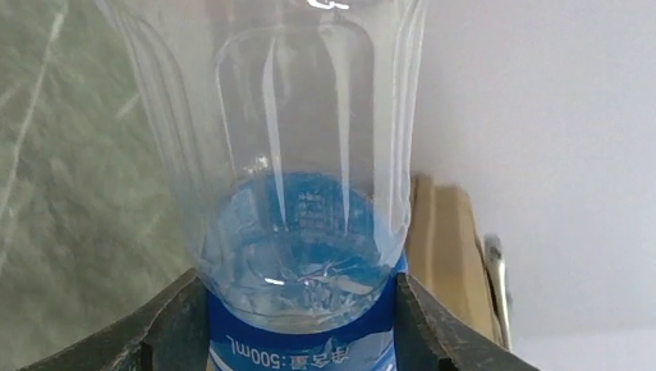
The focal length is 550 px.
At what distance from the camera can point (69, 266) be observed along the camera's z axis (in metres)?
0.31

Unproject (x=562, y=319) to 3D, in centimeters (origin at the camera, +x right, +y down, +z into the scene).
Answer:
(30.4, 17.4, 70.6)

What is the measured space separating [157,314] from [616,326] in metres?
0.76

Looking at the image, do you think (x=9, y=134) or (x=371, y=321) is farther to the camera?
(x=9, y=134)

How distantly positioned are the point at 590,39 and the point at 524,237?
238 mm

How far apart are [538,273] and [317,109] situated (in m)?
0.55

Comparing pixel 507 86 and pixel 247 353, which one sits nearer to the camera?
pixel 247 353

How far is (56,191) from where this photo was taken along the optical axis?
1.014 feet

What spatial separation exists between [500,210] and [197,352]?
18.85 inches

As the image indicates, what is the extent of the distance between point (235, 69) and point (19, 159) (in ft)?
0.66

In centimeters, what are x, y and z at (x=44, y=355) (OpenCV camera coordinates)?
(-14.5, 8.7, 27.6)

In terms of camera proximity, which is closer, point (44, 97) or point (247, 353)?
point (247, 353)

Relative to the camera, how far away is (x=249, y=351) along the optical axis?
131 mm

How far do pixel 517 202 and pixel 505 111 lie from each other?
0.12 metres

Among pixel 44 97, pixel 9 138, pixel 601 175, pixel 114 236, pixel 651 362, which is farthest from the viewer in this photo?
pixel 651 362

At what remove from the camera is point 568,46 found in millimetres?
415

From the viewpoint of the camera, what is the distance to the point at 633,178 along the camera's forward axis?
0.52 meters

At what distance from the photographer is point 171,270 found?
40.8 cm

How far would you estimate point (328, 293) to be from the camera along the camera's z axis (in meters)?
0.13

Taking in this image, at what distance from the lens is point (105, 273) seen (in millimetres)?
335

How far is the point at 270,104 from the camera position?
150mm

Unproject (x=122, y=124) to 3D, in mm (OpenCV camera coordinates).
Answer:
(-142, -42, 384)

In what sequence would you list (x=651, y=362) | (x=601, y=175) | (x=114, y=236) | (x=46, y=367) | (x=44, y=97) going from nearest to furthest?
(x=46, y=367) < (x=44, y=97) < (x=114, y=236) < (x=601, y=175) < (x=651, y=362)
